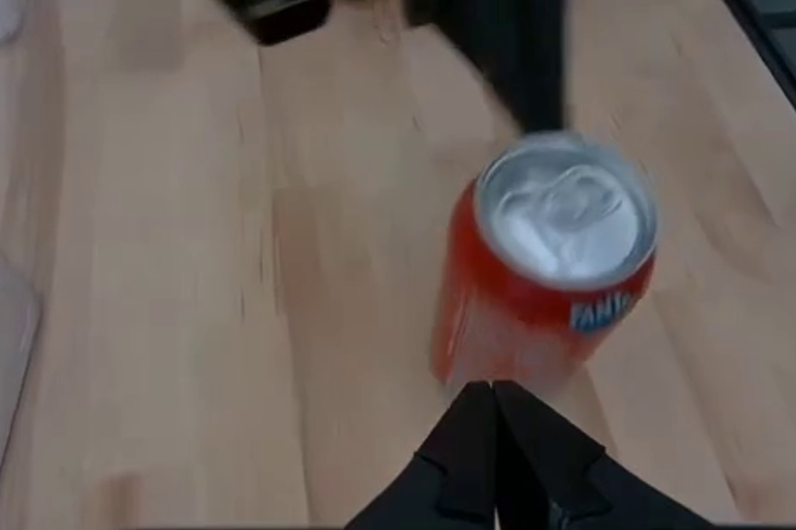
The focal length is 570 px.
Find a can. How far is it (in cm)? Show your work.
Pixel: (553, 233)
Endpoints: (447, 252), (648, 282)
Size in pixels = √((648 - 447)² + (282 - 252)²) = 203 px
True size ≈ 6.1 cm
Depth = focal length × true size / size in pixels = 570 × 6.1 / 203 = 17.1 cm
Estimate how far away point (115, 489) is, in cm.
23.6
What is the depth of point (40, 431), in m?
0.24
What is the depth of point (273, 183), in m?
0.31
